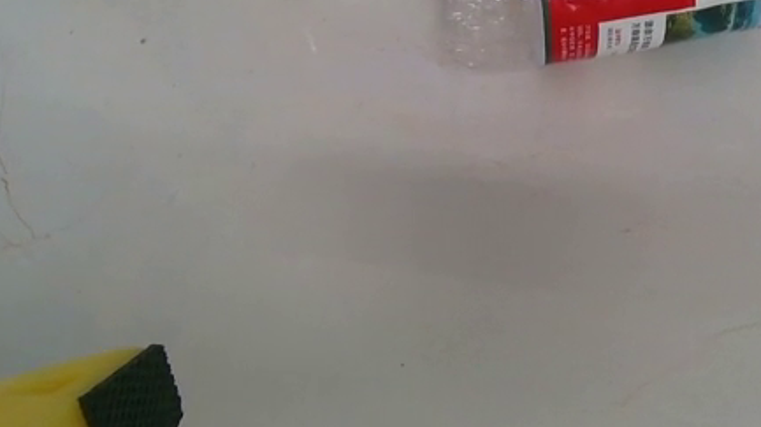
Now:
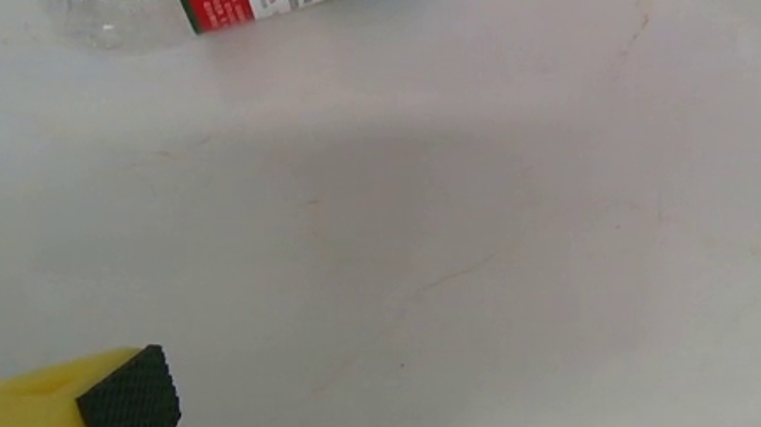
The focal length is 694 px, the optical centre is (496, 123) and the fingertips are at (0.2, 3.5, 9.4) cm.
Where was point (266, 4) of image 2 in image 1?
[611, 45]
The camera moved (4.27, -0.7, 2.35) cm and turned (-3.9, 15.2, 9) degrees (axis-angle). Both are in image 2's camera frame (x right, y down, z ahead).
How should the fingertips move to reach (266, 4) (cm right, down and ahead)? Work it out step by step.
Same point in image 1: (611, 45)
Lens distortion: small
With the camera's turn undone = (611, 45) rotated by (3.9, -15.2, -9) degrees = (409, -5)
Disparity in x = 409 - 266 = 143 px
Pixels from centre = 409 - 496 = -87 px
Depth = (focal length × move right - pixels from centre × move ahead) / disparity = (694 × 4.27 - (-87) × 2.35) / 143 = (2963.38 - (-204.45)) / 143 = 3167.83 / 143 = 22.2 cm
Right of the camera = (x - centre x) × depth / focal length = (266 - 496) × 22.2 / 694 = -7.4 cm
Down from the camera = (y - centre y) × depth / focal length = (4 - 123) × 22.2 / 694 = -3.8 cm
Offset = (right, down, depth) - fingertips = (-7.4, -3.8, 22.2) - (0.2, 3.5, 9.4) = (-7.6, -7.3, 12.8) cm
Would closing now pinch that exact spot? no
